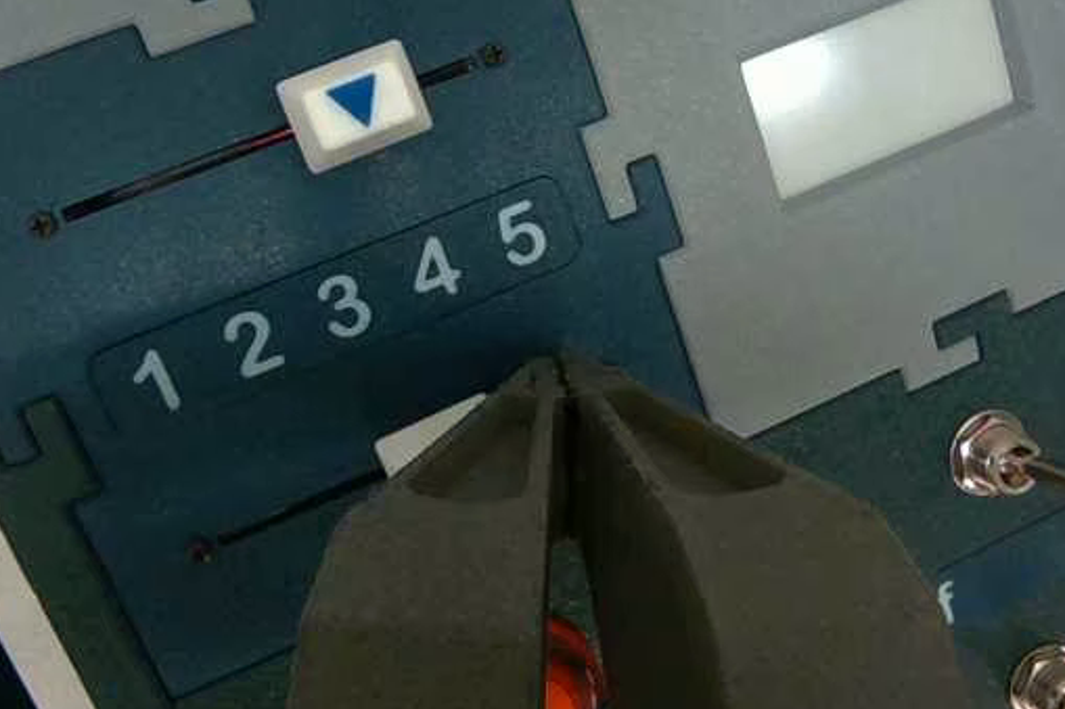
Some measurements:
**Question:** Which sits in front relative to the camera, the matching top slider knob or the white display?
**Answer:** the matching top slider knob

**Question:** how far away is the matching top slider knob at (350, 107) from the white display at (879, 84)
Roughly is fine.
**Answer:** approx. 9 centimetres

